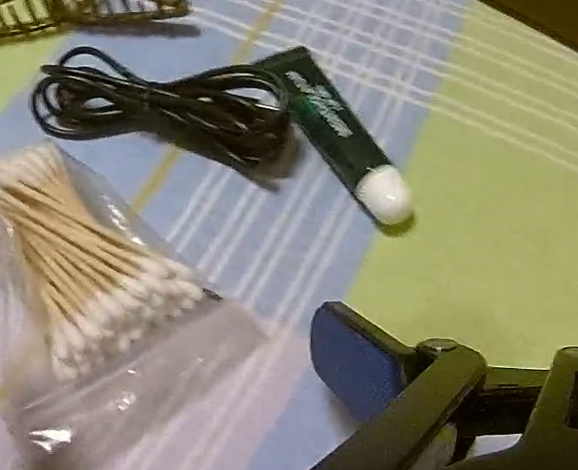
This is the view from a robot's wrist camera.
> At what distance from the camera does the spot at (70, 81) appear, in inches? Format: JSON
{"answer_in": 8.7}
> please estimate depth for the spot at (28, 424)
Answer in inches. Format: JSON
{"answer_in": 7.1}
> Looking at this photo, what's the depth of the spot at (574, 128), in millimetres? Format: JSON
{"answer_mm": 234}
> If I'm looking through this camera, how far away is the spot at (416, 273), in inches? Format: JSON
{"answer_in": 8.2}
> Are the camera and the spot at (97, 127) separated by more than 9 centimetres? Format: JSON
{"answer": true}
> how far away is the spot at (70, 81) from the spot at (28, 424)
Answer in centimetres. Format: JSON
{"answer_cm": 12.3}
